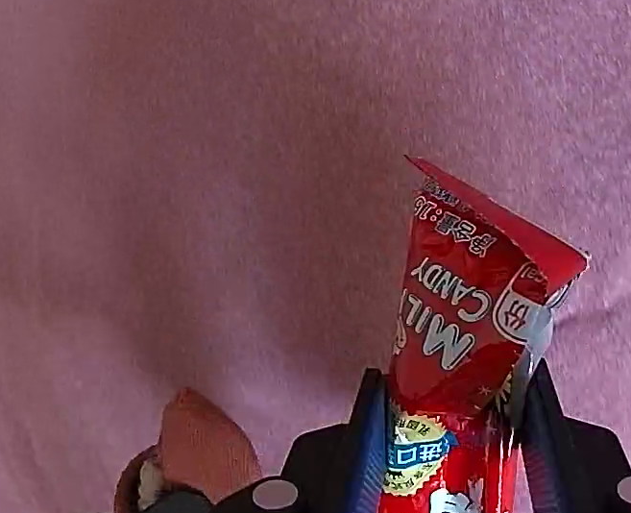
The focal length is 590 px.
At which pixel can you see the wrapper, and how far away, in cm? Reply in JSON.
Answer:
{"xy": [462, 319], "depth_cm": 9.9}

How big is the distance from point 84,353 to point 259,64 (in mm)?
186

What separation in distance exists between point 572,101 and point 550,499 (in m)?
0.098

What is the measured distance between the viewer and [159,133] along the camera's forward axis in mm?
233

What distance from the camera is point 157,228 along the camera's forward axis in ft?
0.786

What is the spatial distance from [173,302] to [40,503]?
0.282m

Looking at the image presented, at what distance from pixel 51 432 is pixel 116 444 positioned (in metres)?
0.091

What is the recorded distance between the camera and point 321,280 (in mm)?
189

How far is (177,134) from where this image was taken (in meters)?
0.226

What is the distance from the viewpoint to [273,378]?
0.683ft

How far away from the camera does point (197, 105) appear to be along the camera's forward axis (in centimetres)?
21.7

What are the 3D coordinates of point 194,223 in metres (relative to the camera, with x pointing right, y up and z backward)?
(-0.047, 0.012, -0.225)

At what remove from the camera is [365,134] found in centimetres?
17.2

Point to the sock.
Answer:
(203,436)

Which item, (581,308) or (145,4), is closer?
(581,308)

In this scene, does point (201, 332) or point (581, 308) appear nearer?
point (581, 308)

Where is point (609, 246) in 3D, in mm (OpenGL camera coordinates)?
(71, 2, -132)

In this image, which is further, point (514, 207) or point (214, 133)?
point (214, 133)

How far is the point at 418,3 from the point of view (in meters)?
0.156
